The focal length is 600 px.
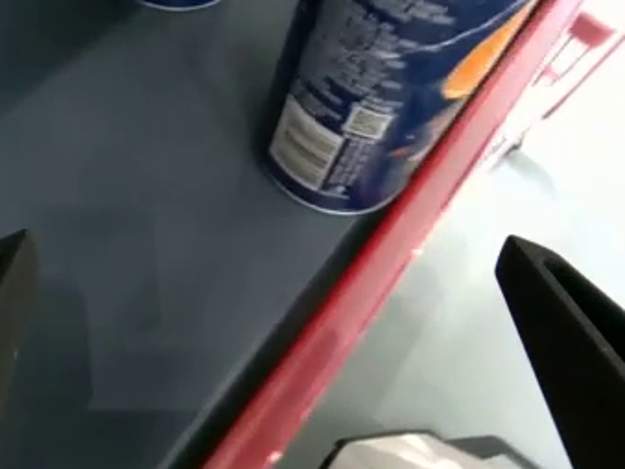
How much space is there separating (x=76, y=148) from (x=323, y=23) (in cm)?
11.0

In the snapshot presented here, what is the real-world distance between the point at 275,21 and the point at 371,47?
12.3 centimetres

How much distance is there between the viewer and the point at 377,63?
0.181 meters

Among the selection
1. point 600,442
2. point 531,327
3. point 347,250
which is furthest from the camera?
point 347,250

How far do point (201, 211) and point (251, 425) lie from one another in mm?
82

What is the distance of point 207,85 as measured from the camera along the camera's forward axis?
0.855ft

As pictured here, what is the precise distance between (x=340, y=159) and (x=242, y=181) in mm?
44

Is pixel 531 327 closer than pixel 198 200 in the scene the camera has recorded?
Yes

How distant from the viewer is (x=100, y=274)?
0.210 metres

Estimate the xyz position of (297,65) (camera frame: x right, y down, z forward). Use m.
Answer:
(-0.006, -0.055, 0.204)

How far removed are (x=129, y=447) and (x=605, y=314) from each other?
14.2cm

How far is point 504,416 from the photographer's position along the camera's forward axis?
4.207 feet

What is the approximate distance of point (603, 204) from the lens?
1.663 meters

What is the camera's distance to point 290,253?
232 mm

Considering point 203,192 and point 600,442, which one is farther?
point 203,192

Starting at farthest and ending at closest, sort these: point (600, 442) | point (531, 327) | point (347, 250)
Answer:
point (347, 250), point (531, 327), point (600, 442)

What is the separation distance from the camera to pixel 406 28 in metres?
0.169

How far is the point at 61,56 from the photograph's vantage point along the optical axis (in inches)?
9.85

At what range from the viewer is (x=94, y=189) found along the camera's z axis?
0.740 feet

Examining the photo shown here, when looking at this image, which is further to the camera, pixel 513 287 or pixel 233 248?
pixel 233 248

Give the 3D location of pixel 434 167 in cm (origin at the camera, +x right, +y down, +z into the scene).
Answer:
(5.1, -2.8, 27.5)

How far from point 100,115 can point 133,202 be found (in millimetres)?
43

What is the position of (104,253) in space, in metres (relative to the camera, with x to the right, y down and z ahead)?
(-0.076, 0.007, 0.214)
